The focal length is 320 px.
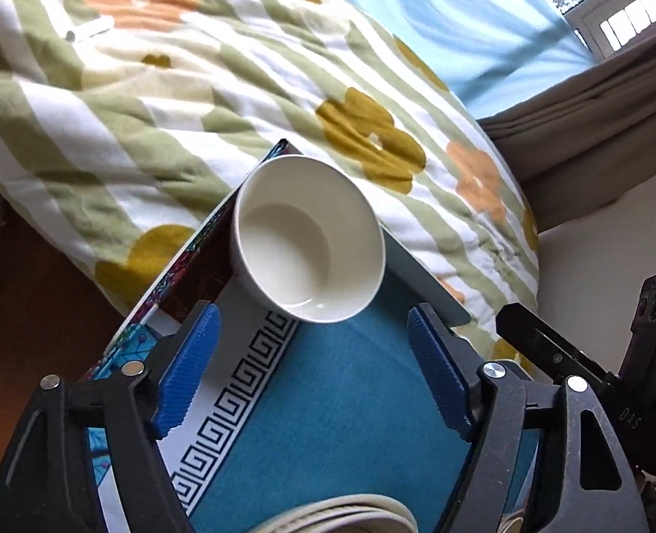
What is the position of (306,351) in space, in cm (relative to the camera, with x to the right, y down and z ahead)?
(-1.5, 6.5, 23.2)

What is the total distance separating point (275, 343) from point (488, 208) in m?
0.83

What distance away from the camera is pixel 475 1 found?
0.79 meters

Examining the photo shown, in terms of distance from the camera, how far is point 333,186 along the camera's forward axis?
22.6 centimetres

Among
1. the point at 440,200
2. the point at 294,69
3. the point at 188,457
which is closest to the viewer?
the point at 188,457

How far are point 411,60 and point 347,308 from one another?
0.94m

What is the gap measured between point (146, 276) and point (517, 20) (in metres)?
1.43

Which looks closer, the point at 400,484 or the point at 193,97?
the point at 400,484

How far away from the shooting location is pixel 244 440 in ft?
0.62

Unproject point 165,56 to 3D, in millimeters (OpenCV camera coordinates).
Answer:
(-272, -341, 388)

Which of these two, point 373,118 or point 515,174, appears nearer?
point 373,118

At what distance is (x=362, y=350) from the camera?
262mm

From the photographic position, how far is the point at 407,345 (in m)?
0.29

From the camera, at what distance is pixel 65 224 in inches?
12.14

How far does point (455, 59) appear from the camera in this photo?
1.02m

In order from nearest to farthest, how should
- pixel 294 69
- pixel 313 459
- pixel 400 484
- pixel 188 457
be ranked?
pixel 188 457
pixel 313 459
pixel 400 484
pixel 294 69

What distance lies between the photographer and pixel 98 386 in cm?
6.8

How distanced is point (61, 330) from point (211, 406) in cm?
74.9

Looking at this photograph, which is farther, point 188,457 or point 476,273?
point 476,273

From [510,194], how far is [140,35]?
1.13 m

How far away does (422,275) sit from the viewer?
28.6cm

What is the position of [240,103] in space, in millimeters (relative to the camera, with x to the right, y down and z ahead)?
(-141, -259, 447)

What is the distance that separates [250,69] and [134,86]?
0.721ft
